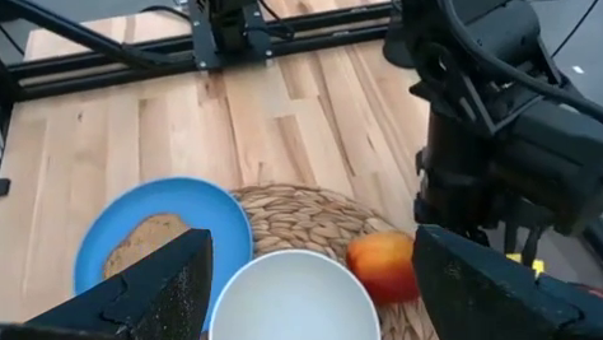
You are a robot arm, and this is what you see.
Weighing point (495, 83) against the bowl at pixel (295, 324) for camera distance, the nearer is point (495, 83).
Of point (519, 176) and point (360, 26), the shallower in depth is point (519, 176).
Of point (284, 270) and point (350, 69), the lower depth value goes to point (284, 270).
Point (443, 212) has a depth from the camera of 0.36 m.
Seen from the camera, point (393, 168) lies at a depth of 0.57 m.
